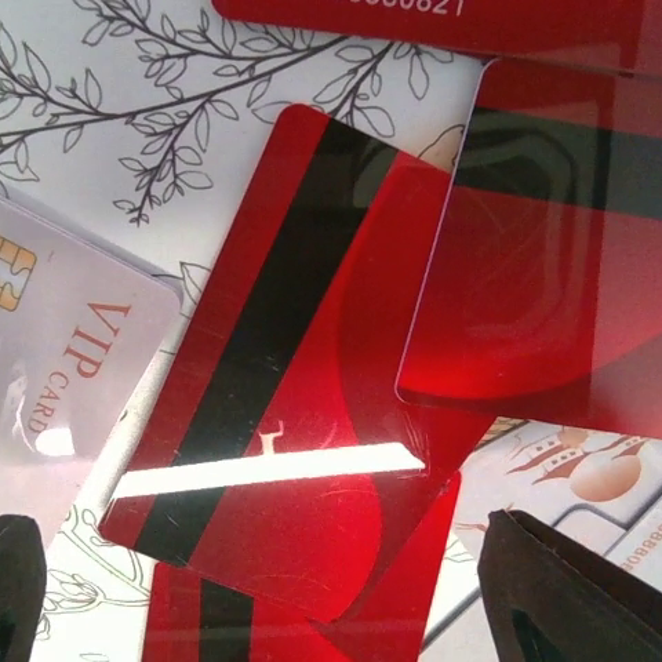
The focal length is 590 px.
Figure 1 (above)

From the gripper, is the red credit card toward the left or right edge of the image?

Right.

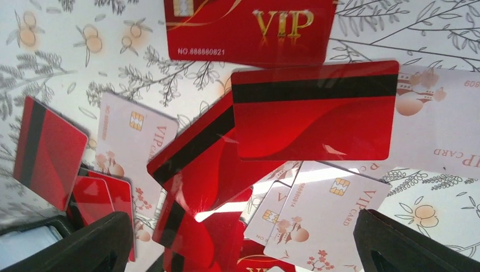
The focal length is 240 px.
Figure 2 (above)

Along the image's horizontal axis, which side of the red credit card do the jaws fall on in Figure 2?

Left.

